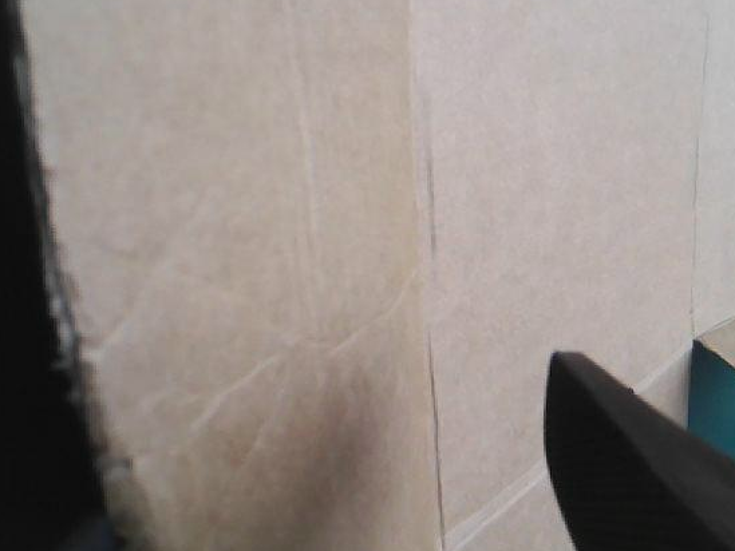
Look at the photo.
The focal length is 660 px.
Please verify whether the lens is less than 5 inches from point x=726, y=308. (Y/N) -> N
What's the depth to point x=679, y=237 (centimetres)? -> Close to 28.2 centimetres.
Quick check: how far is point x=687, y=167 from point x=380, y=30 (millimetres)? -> My estimate is 187 millimetres.
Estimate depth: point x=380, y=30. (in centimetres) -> Depth: 14.3 centimetres.
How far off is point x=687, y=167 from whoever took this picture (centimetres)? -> Around 27.6 centimetres.
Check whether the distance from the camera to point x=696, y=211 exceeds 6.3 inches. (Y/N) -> Y
